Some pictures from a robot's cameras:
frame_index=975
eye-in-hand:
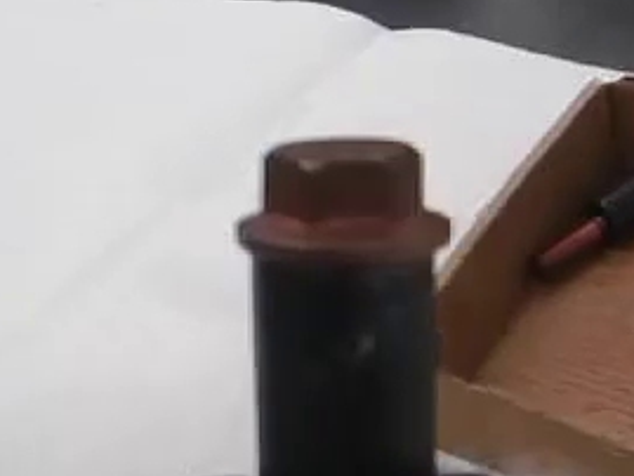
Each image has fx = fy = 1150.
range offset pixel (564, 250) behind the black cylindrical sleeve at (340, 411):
0.291 meters
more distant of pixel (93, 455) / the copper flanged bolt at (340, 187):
pixel (93, 455)
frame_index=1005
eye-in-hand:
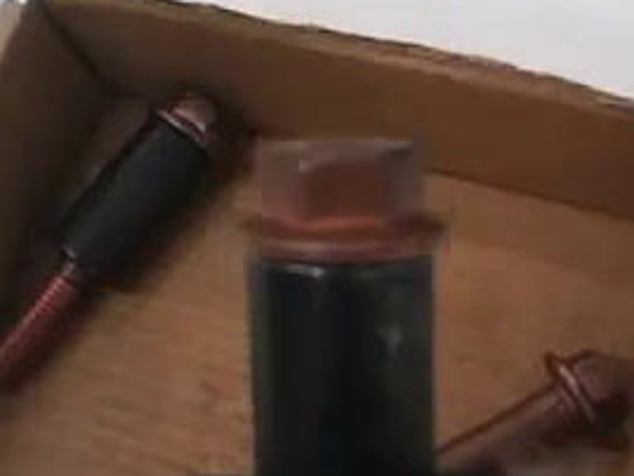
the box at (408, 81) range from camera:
0.222 meters
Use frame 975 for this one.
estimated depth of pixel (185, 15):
0.611 meters
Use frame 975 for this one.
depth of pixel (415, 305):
0.108 meters
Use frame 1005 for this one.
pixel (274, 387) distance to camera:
0.110 meters
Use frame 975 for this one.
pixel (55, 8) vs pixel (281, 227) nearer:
pixel (281, 227)
